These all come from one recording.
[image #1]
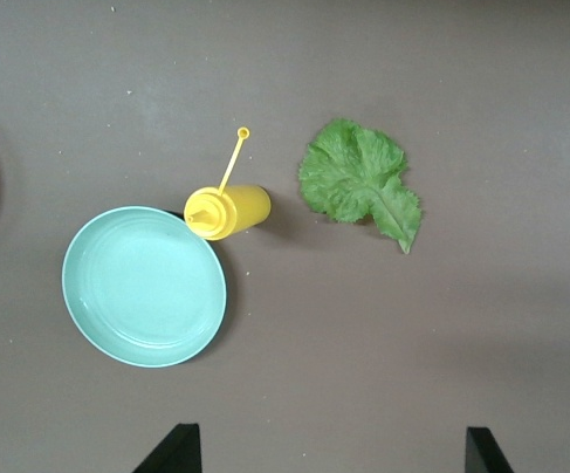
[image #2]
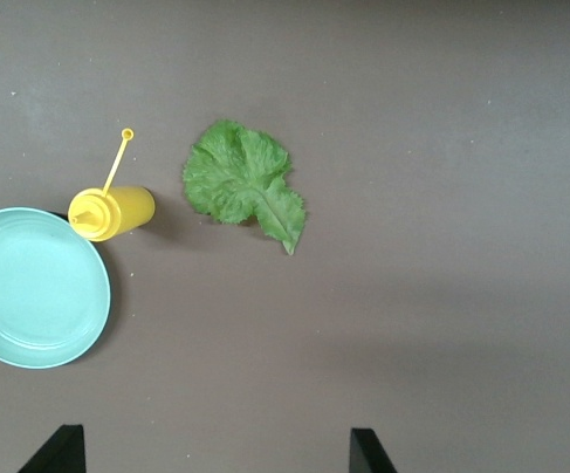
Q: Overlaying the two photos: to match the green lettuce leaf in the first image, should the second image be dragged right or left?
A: Right
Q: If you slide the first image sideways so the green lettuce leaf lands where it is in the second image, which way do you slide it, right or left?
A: Left
